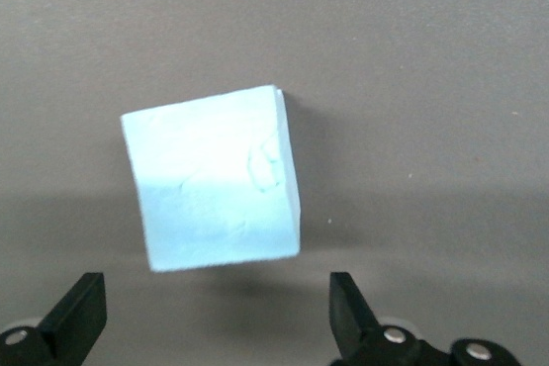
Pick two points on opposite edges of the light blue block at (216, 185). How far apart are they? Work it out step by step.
Physical size ~ 6.0 cm
Endpoints: (200, 99), (231, 262)
Size in the image = sqrt((231 - 200)**2 + (262 - 99)**2) = 166 px
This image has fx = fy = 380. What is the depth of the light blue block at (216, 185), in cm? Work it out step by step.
Depth = focal length * physical size / size in the image = 380 * 6.0 / 166 = 13.7 cm
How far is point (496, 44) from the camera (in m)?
0.172
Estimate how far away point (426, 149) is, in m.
0.181
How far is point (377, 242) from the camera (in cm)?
19.0
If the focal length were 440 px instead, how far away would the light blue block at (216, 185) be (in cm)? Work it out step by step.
Depth = focal length * physical size / size in the image = 440 * 6.0 / 166 = 15.9 cm
